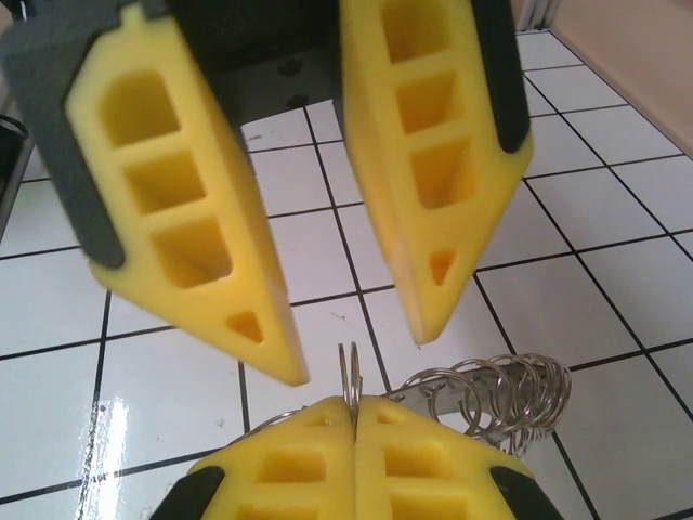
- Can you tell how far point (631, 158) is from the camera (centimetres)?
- It's roughly 46.6 centimetres from the lens.
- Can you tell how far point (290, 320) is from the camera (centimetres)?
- It's roughly 8.6 centimetres from the lens.
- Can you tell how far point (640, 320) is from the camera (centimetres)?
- It's roughly 34.1 centimetres from the lens.
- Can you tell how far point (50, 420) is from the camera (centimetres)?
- It's roughly 28.4 centimetres from the lens.
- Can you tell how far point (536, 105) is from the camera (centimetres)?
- It's roughly 52.4 centimetres from the lens.
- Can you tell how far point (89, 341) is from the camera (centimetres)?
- It's roughly 32.0 centimetres from the lens.
